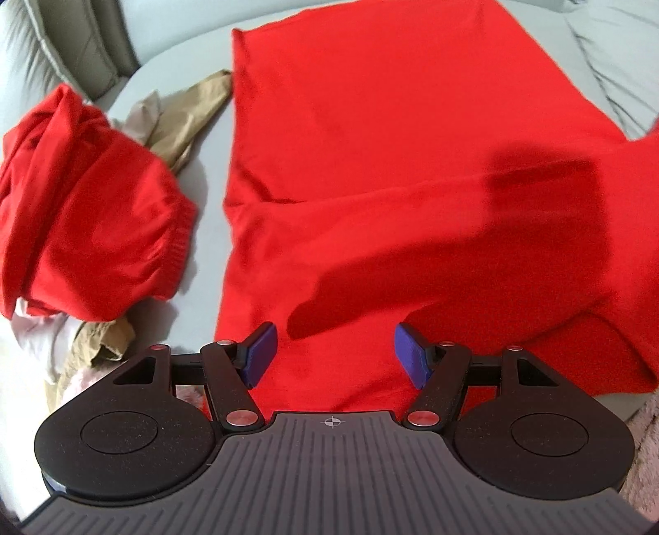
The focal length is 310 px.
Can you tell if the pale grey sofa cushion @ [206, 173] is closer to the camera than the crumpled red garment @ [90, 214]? No.
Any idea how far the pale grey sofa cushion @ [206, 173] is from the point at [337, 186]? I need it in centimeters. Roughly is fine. 13 cm.
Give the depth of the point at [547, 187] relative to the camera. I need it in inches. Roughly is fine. 7 in.
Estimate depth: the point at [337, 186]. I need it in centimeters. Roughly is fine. 22 cm.
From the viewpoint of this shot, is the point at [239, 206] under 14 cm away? No.
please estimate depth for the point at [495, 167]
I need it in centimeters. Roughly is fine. 20 cm.
